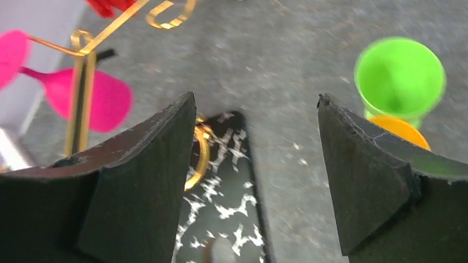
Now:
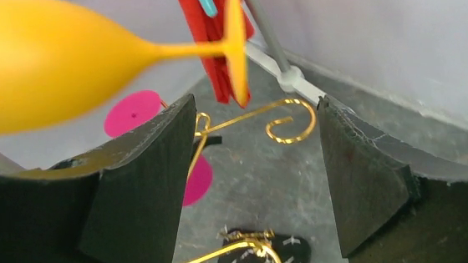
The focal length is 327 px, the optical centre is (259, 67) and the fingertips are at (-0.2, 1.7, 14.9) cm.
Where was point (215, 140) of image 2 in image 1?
[107, 53]
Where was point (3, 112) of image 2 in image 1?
out of view
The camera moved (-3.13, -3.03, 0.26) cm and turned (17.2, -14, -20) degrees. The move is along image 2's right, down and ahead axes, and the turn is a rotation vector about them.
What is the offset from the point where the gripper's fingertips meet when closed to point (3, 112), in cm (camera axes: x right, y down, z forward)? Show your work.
Same point in image 1: out of view, so can't triangulate
Estimated depth ≈ 15.4 cm
Right of the camera ≈ -12.2 cm
Down from the camera ≈ 2.2 cm
Offset = (right, down, depth) - fingertips = (-12.2, 2.2, 15.4) - (-0.2, 1.7, 14.9) = (-12.0, 0.5, 0.5) cm
Between the fingers? no
